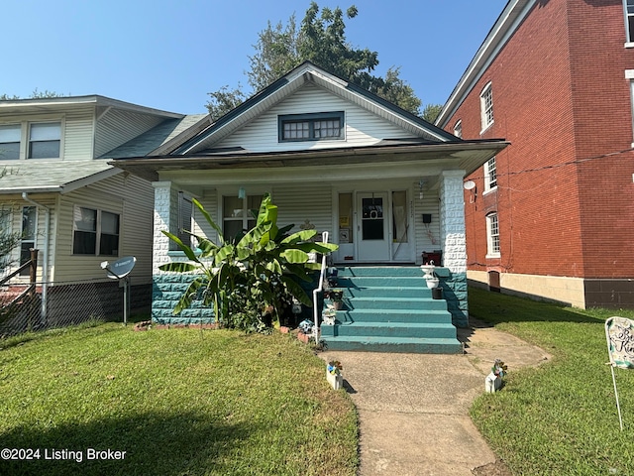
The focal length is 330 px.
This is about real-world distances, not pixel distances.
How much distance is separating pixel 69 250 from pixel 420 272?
31.3 ft

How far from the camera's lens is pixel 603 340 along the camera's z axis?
5965mm

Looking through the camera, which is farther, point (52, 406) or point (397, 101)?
point (397, 101)

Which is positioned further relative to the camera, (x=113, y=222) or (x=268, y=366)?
(x=113, y=222)

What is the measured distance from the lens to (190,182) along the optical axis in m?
8.52

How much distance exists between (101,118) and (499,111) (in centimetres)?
1603

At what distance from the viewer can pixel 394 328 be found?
19.2 feet

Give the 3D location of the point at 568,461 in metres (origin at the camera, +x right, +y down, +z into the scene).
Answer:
(2.00, 1.78, 2.60)

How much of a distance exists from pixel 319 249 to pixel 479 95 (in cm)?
1454

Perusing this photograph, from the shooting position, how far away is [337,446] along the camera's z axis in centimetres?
284

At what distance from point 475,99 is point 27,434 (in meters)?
19.9

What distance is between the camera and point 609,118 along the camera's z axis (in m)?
9.70

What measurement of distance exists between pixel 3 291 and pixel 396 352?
10.1 metres

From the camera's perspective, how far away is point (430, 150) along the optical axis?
23.2 ft

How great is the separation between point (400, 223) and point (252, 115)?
5.43 m

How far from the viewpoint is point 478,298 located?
11844 mm

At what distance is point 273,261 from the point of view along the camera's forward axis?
21.6 ft

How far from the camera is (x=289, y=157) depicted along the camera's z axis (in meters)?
7.49

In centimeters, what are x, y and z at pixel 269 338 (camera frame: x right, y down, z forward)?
(-89, 191, 621)

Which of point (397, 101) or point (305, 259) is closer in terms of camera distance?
point (305, 259)

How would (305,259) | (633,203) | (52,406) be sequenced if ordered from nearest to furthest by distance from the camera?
(52,406), (305,259), (633,203)

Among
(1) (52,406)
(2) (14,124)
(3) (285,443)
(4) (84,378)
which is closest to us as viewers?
(3) (285,443)

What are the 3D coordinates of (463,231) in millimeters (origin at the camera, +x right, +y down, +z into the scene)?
(3265, -144, 7301)
